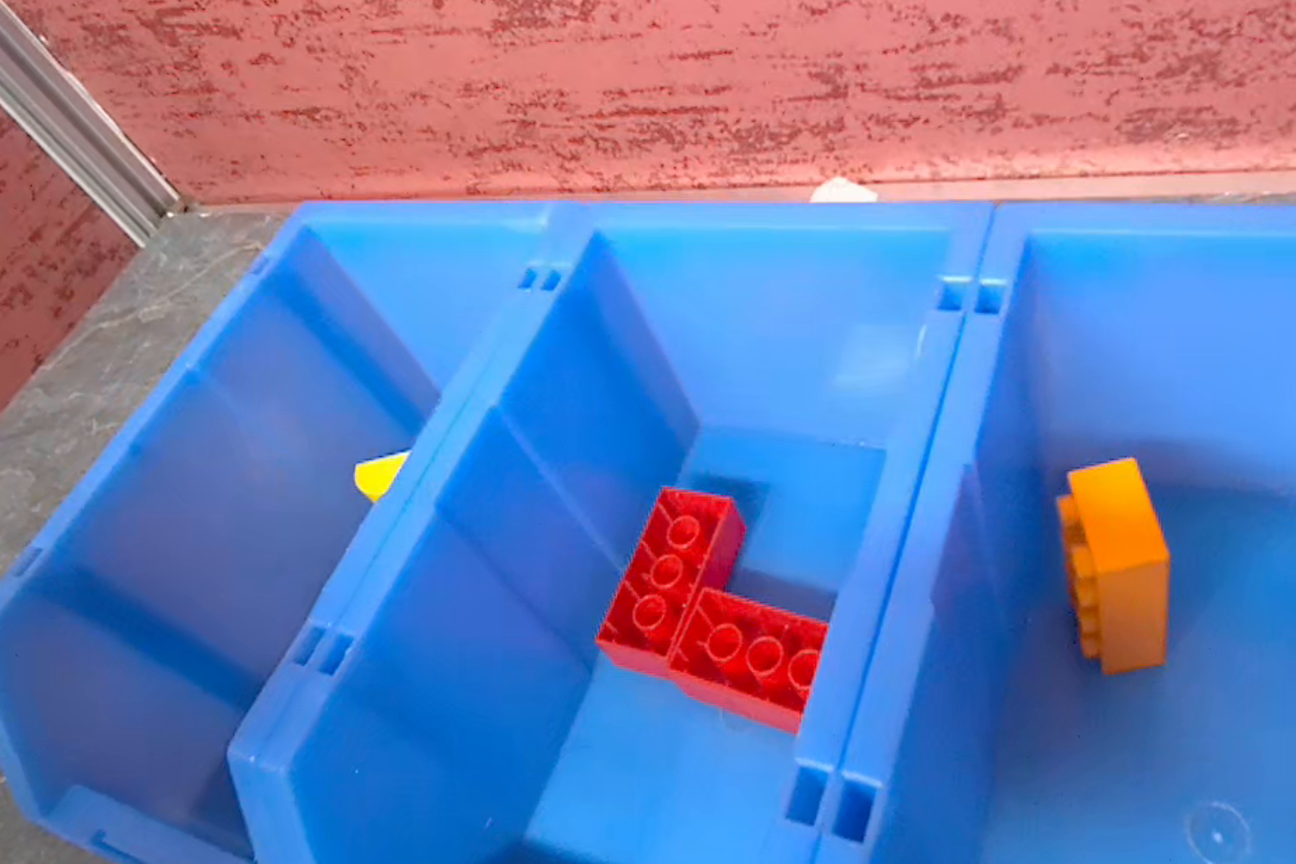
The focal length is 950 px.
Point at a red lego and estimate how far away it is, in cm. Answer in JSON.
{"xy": [692, 537], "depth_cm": 35.5}
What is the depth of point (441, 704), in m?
0.29
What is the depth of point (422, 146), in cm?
60.9
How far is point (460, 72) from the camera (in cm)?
54.4
